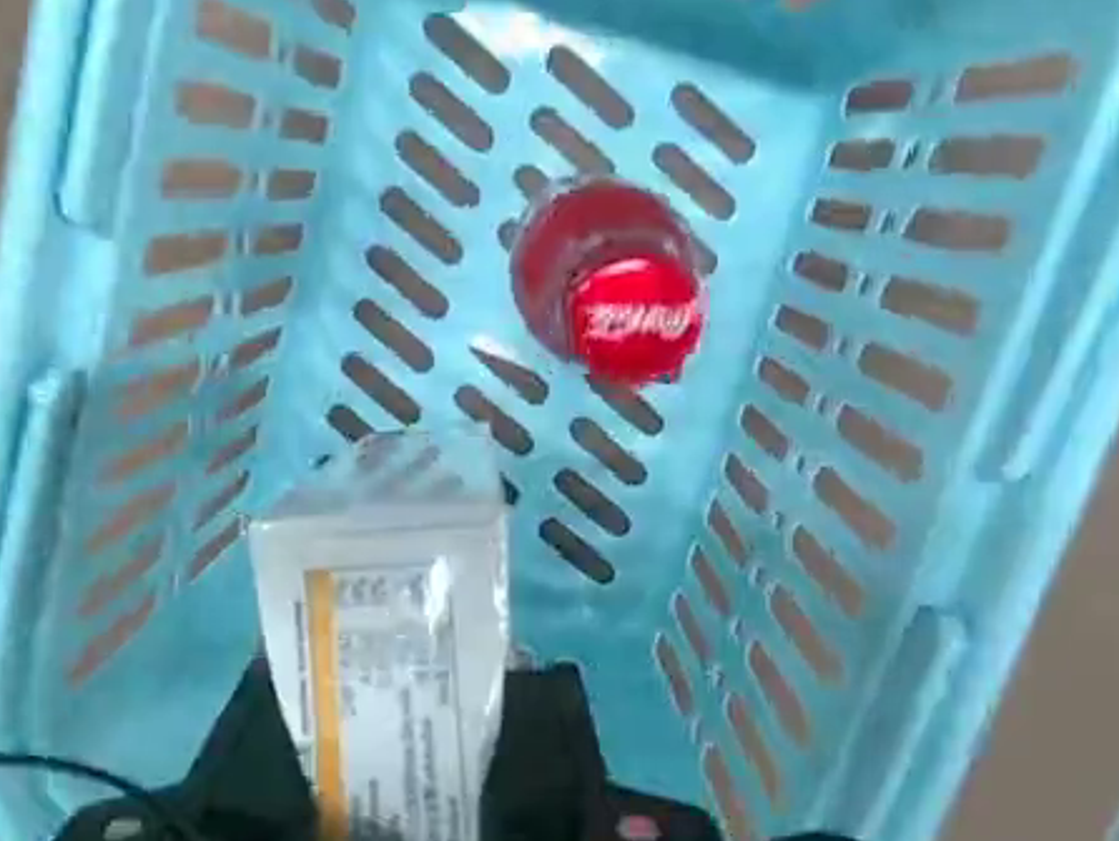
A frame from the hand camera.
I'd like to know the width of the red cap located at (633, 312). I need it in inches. 1.1 inches, roughly.
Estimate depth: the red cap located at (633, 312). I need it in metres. The red cap located at (633, 312) sits about 0.190 metres away.
